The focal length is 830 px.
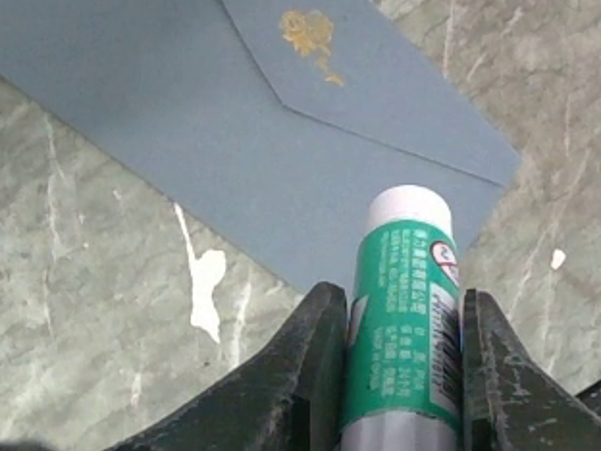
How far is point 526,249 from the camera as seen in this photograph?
385 millimetres

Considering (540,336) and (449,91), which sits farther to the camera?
(540,336)

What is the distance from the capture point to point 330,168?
0.331 meters

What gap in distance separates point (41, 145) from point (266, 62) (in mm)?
83

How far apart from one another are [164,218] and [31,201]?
44 millimetres

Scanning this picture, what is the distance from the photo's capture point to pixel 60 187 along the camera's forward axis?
11.36 inches

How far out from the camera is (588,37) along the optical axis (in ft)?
1.279

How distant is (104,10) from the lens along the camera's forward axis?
0.287 meters

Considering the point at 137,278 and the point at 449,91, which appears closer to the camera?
the point at 137,278

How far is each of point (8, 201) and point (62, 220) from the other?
1.7 cm

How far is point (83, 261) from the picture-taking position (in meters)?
0.294

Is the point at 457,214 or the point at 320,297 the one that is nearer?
the point at 320,297

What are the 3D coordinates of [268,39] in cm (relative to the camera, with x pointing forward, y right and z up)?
(31.3, -1.0, 6.9)

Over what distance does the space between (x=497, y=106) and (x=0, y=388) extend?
0.227 m

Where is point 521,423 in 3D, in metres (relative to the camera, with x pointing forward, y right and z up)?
(0.084, 0.023, -0.020)

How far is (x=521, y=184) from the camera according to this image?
379 millimetres

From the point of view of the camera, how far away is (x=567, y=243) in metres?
0.396
